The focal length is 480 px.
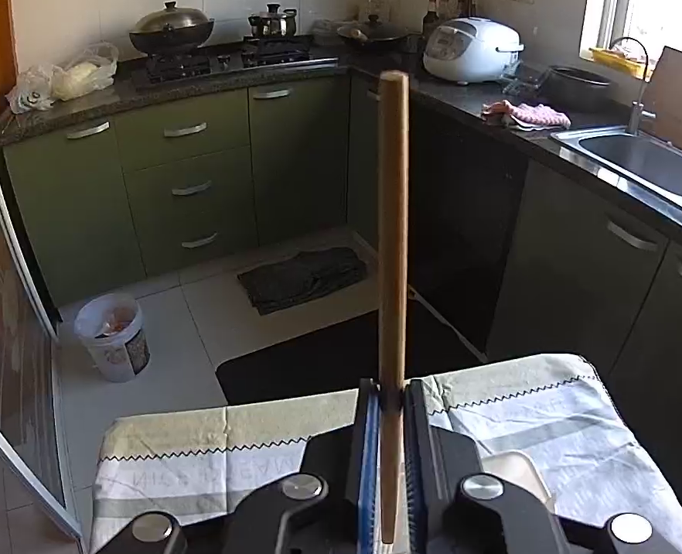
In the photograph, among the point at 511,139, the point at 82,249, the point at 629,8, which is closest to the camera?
the point at 511,139

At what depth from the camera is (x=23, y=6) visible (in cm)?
135.8

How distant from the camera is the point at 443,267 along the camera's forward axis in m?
1.503

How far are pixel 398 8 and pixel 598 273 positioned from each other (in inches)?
64.85

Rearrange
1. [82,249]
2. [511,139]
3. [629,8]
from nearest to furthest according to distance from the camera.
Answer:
[511,139], [629,8], [82,249]

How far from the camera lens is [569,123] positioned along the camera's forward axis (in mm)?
1115

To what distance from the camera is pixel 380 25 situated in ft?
5.843

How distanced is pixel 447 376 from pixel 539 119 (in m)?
0.814

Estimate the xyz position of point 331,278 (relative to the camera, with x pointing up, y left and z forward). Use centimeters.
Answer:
(-0.4, 3.8, 186.7)

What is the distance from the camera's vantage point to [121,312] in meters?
1.494

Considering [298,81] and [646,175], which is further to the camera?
[298,81]

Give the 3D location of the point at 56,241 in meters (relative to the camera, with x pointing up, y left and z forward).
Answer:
(0.124, 1.017, 1.478)

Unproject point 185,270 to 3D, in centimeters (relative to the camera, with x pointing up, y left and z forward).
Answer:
(2.7, 63.0, 185.2)

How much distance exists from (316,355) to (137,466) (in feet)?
3.683

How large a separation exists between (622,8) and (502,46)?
47.3 cm

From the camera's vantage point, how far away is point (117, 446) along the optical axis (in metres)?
0.464

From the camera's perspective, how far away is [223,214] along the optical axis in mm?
1756

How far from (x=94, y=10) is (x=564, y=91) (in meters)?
1.790

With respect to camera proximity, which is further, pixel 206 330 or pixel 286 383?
pixel 206 330

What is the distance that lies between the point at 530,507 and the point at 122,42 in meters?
2.106

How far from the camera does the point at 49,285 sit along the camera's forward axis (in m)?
1.553

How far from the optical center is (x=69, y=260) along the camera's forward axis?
1.547m

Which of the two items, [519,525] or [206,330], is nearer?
[519,525]
